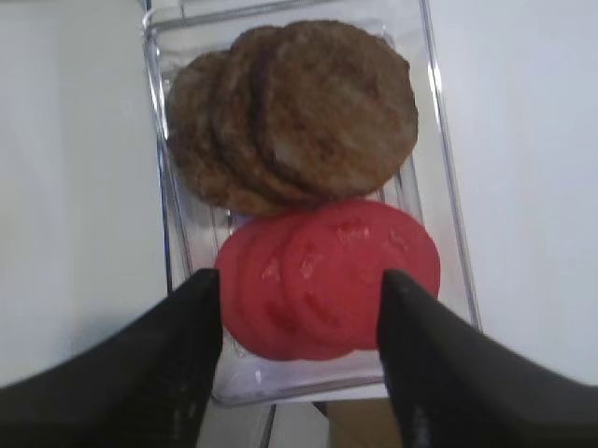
<question>The gripper tips — how far from the patty at (334, 126) (cm)?</question>
<answer>Around 11.3 centimeters.</answer>
